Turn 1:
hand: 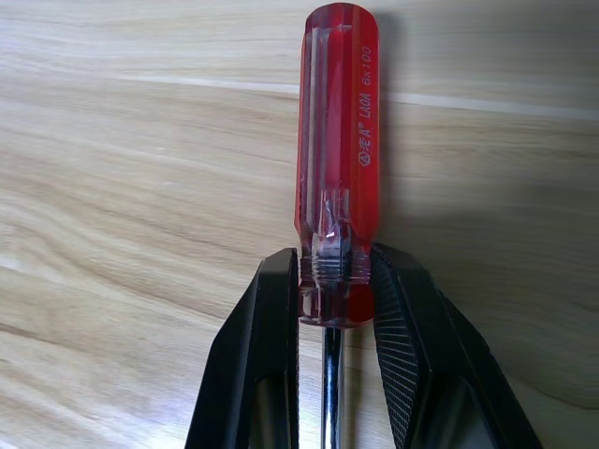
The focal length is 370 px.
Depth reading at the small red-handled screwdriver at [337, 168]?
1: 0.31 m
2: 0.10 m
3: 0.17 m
2
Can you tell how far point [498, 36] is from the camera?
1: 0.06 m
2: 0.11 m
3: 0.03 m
2
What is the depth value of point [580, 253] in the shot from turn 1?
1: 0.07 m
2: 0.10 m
2
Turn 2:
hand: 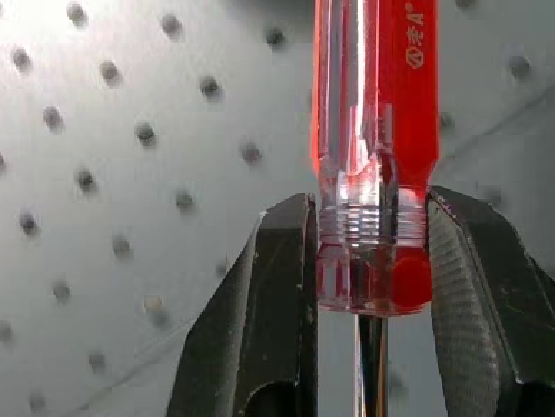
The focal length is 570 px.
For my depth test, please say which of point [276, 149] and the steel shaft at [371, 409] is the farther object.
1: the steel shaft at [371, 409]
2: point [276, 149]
2
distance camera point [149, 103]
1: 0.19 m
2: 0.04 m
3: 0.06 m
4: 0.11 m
1
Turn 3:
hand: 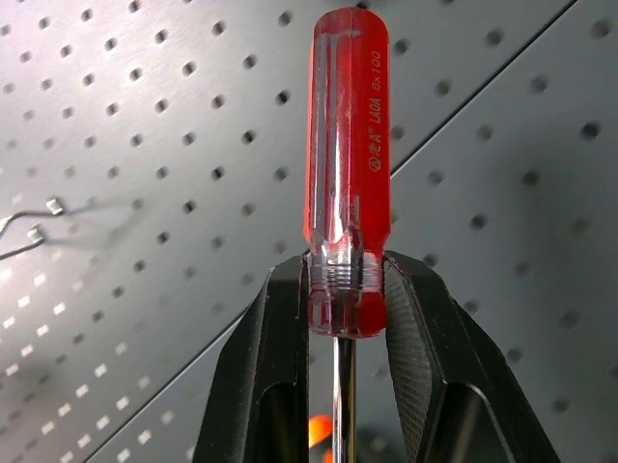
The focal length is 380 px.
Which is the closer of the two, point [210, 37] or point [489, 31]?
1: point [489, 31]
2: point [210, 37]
1
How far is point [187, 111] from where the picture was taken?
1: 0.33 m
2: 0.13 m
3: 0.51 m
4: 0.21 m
4
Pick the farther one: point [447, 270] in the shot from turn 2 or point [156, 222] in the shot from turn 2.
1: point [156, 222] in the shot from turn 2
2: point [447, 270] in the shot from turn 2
1
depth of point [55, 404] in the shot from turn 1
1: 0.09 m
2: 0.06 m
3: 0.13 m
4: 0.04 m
3
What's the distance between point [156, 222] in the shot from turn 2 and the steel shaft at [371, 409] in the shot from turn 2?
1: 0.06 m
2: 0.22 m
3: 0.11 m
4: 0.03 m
3
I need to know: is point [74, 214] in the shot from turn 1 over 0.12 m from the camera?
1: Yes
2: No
1
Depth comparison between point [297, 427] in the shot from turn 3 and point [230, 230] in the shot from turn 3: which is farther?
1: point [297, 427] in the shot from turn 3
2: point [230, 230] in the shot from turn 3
2
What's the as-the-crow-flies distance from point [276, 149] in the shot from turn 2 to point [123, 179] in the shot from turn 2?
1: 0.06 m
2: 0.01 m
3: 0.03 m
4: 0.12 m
1
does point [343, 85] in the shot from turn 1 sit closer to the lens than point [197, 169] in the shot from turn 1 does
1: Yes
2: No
1
